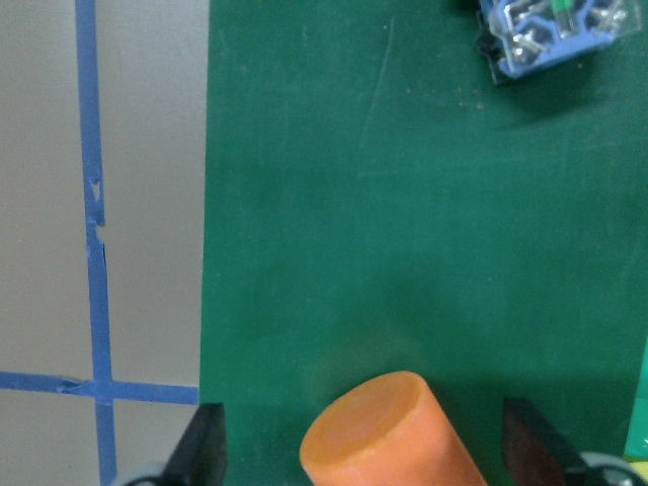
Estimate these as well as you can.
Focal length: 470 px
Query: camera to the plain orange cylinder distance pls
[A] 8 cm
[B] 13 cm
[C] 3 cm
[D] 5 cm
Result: [B] 13 cm
